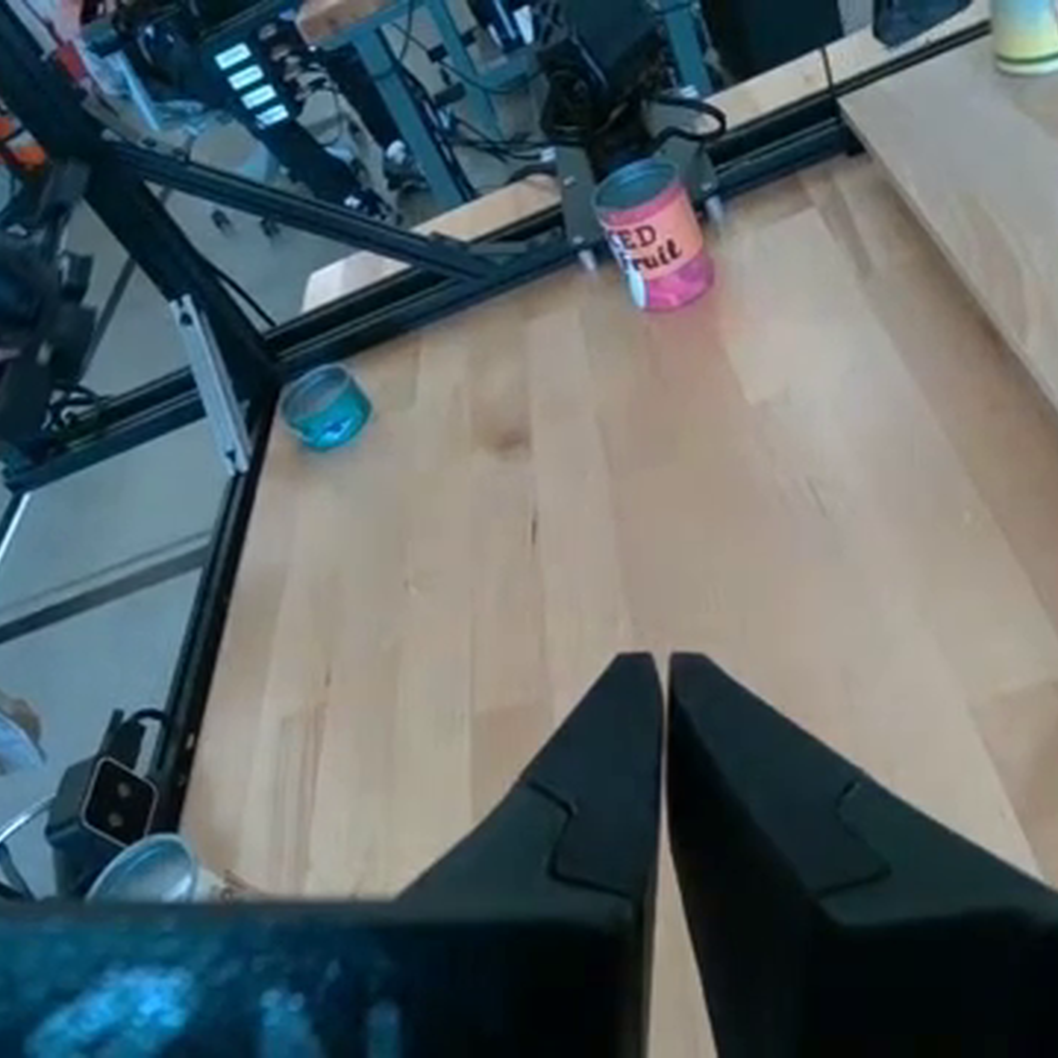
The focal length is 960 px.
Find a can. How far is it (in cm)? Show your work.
Position in the image: (648, 210)
Edges: (625, 165), (683, 303)
Size in the image = √((683 - 625)² + (303 - 165)²) = 150 px
True size ≈ 10.4 cm
Distance = focal length × true size / size in the image = 960 × 10.4 / 150 = 66.6 cm
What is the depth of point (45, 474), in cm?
88.3
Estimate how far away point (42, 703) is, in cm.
212.6
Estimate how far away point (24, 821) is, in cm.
161.5
